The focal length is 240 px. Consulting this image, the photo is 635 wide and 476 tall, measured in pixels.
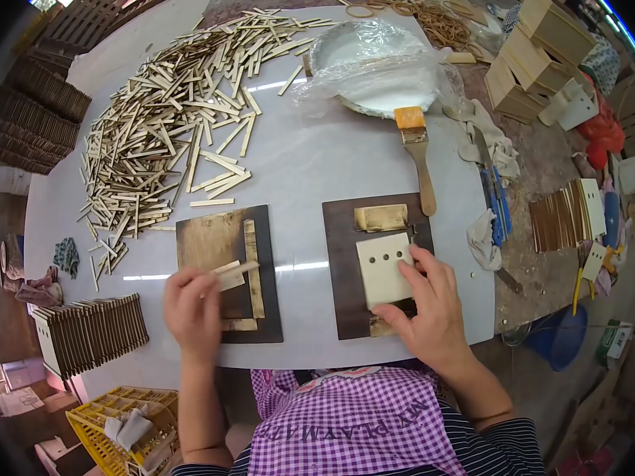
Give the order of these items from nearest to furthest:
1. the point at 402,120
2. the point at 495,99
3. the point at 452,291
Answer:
the point at 452,291 → the point at 402,120 → the point at 495,99

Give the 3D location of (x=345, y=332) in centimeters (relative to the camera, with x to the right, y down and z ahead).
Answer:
(3.7, 12.7, 31.0)

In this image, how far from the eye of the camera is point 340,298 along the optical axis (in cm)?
31.6

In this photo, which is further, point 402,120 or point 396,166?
point 396,166

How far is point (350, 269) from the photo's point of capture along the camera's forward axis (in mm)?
317

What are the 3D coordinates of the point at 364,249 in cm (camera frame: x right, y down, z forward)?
(6.2, 1.5, 31.6)

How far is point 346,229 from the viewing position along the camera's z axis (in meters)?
0.32

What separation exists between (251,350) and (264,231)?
175 mm

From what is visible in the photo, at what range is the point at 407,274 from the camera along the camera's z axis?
0.912ft

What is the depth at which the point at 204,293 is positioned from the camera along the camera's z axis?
25.4cm

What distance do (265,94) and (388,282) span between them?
361 millimetres

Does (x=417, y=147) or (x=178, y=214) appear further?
(x=178, y=214)

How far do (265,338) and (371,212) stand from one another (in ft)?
0.75

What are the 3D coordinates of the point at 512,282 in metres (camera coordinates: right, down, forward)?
(0.333, 0.074, 0.314)

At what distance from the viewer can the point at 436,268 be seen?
0.26 metres

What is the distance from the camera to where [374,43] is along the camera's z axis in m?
0.29

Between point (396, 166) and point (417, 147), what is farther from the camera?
point (396, 166)

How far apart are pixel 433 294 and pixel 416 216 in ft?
0.38

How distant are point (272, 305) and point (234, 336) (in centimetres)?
7.5

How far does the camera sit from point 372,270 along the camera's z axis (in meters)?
0.31

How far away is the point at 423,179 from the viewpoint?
0.30 metres

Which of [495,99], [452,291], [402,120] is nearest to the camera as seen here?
[452,291]

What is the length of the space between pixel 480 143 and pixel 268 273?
408 mm
